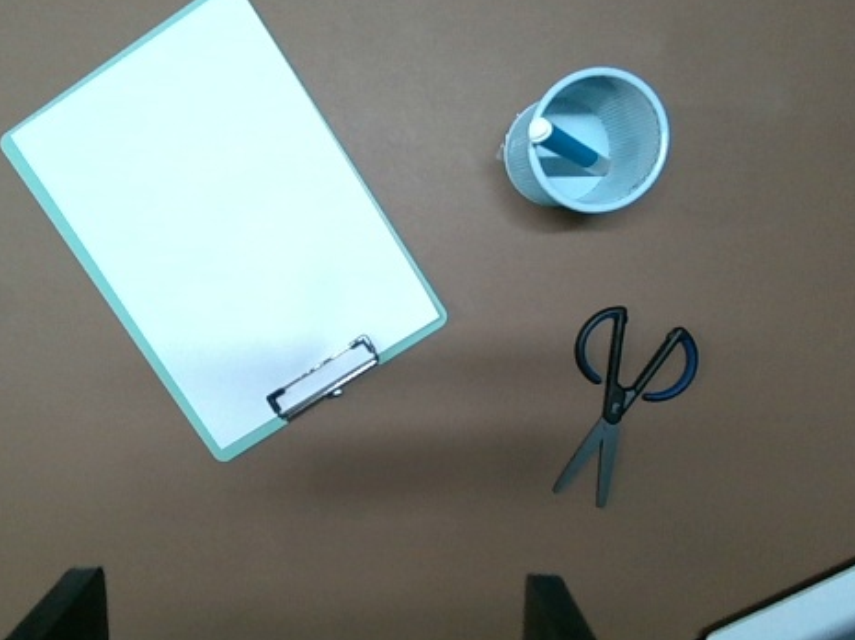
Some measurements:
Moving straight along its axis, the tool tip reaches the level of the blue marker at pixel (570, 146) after 32.1 centimetres.
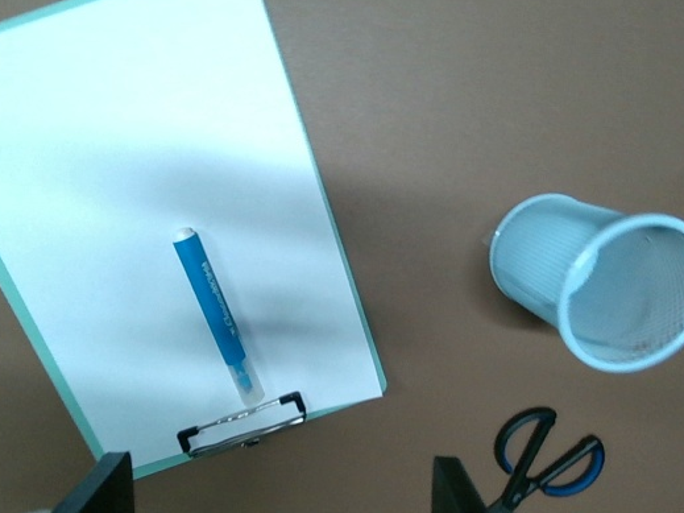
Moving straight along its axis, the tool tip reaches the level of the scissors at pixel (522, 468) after 23.5 centimetres.
